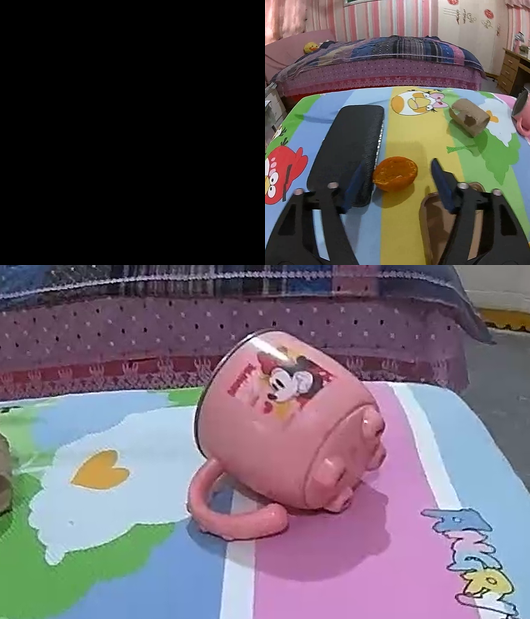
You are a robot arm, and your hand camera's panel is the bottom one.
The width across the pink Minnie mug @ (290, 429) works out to 0.091 m.
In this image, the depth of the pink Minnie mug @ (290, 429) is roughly 0.219 m.
